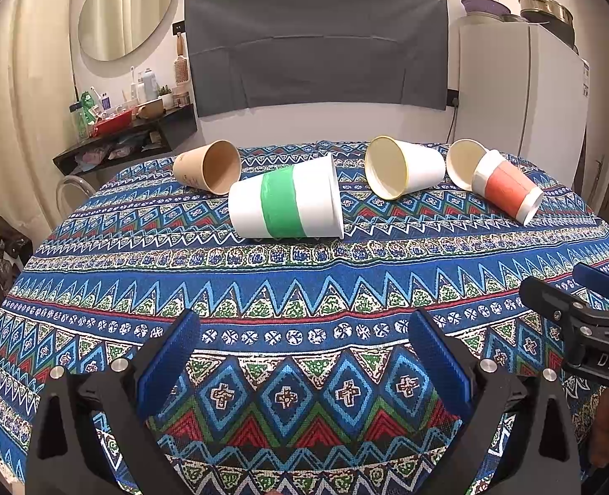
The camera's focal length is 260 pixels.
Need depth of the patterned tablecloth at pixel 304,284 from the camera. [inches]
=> 7.7 inches
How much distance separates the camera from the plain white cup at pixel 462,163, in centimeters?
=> 31.0 centimeters
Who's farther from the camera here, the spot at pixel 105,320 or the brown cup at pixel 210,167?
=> The brown cup at pixel 210,167
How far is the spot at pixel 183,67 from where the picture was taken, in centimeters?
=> 81.9 centimeters
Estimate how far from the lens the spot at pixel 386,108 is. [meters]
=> 0.998 meters
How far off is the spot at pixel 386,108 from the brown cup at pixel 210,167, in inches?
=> 38.6 inches
